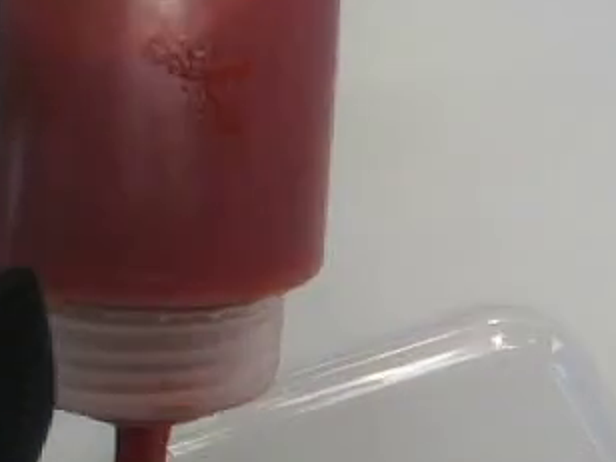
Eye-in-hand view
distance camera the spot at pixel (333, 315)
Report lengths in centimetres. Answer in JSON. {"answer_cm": 43.6}
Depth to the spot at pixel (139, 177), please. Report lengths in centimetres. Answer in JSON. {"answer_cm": 15.7}
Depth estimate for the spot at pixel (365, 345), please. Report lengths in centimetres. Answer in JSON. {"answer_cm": 41.9}
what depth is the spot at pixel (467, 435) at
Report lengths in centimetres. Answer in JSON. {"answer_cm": 38.1}
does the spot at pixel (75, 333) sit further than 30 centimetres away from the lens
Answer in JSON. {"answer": false}
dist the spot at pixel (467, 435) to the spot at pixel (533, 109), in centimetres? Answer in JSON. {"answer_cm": 20.5}
